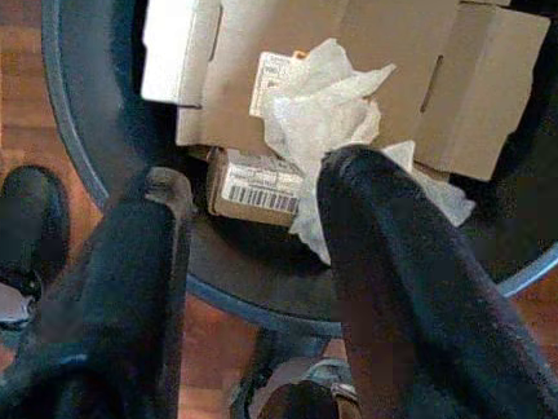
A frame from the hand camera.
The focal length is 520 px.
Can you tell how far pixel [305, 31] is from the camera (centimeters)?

39.0 cm

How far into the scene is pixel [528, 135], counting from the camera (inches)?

13.1 in

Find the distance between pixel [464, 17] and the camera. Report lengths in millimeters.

353 mm

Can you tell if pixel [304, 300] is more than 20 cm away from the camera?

Yes

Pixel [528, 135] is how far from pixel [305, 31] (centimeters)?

16.9 cm

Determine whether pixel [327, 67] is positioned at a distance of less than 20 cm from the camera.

No

